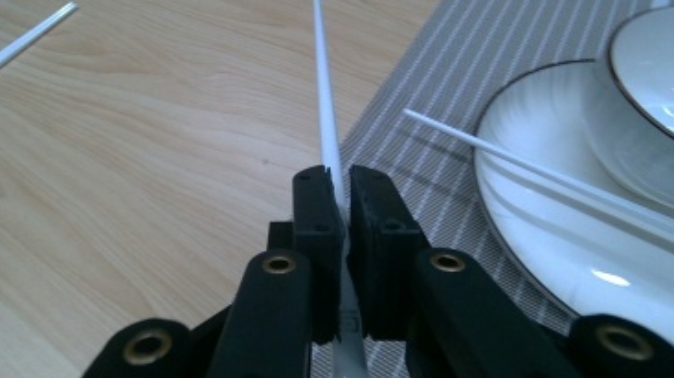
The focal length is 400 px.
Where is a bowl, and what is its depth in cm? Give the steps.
Location: (641, 85)
Endpoints: (638, 15), (638, 193)
Apparent size = 193 - 15 = 178 px
Actual size ~ 9.4 cm
Distance from the camera = focal length * actual size / apparent size = 400 * 9.4 / 178 = 21.1 cm
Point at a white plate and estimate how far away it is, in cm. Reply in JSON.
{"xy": [606, 272], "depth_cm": 20.5}
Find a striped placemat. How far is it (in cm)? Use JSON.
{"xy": [527, 15], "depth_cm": 32.4}
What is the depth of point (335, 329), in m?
0.080
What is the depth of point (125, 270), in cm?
22.6
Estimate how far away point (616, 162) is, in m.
0.197
